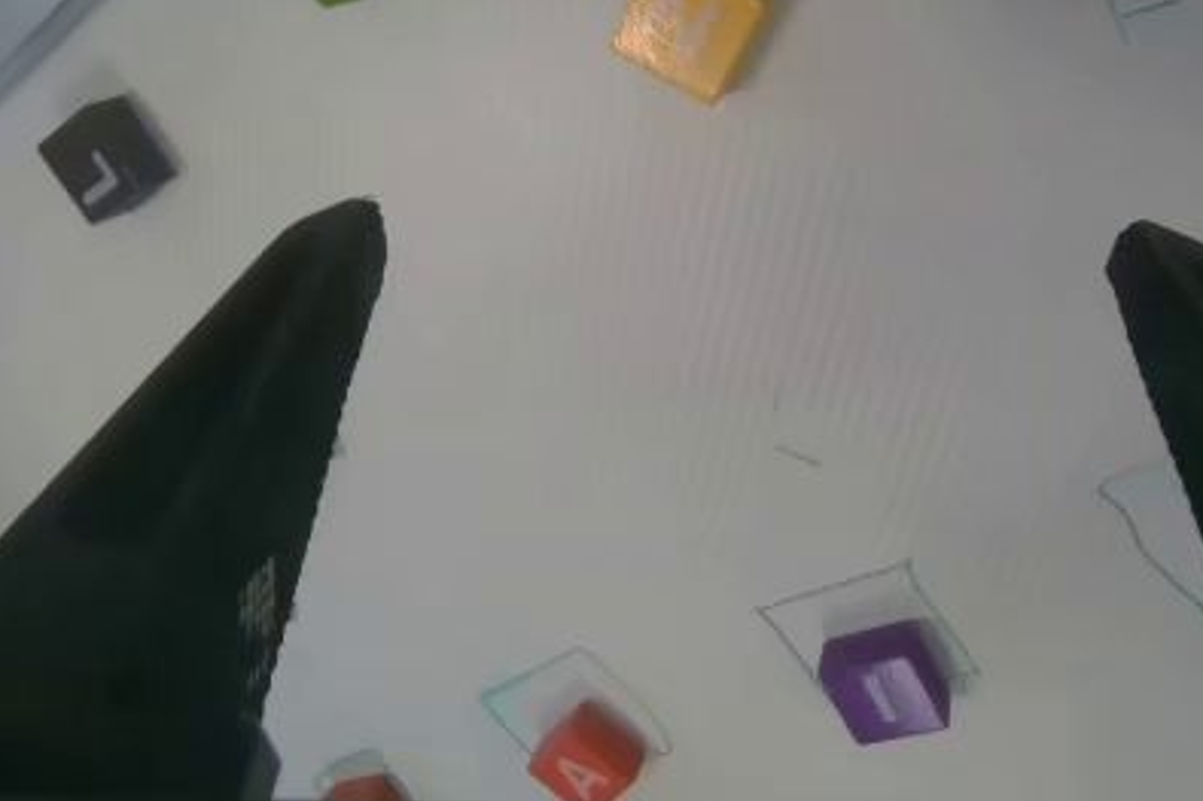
In reality, the block seen at (881,674) is 3.2 cm wide.
